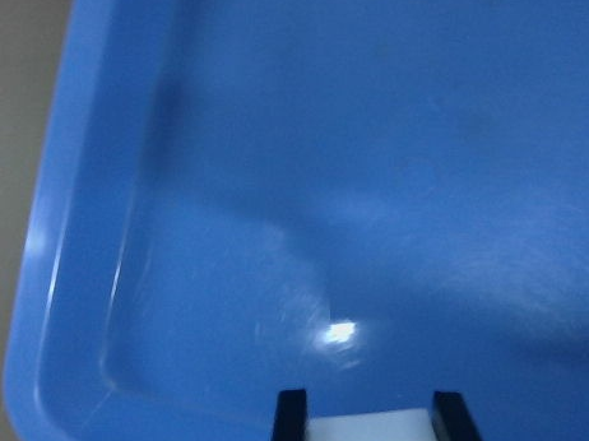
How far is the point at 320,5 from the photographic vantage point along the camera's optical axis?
21.8cm

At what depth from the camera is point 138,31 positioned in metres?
0.221

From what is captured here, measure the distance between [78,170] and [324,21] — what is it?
104 mm

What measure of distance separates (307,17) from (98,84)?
0.079m

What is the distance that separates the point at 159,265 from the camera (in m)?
0.240

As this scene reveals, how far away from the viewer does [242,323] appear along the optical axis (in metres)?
0.242

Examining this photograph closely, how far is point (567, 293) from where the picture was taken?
0.229m

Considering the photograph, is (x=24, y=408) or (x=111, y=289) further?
(x=111, y=289)

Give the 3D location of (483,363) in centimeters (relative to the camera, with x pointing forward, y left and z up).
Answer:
(23.7, -7.7, -5.8)

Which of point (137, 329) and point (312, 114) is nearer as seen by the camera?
point (312, 114)

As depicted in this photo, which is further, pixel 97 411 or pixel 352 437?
pixel 97 411

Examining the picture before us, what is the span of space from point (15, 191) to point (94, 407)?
92mm

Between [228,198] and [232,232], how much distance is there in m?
0.014

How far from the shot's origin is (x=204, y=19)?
8.74 inches

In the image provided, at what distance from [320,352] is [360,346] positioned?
1.6 cm

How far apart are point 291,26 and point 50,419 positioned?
0.172 m

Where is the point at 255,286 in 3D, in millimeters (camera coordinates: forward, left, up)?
(238, 15, -26)

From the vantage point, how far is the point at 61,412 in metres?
0.232

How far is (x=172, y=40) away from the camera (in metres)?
0.224

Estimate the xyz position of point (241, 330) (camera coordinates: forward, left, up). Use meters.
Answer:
(0.242, 0.021, -0.045)

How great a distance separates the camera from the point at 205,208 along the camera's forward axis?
9.23 inches

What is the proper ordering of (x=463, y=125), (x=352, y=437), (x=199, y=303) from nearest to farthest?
1. (x=352, y=437)
2. (x=463, y=125)
3. (x=199, y=303)

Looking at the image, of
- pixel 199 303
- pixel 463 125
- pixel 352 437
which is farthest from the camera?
pixel 199 303
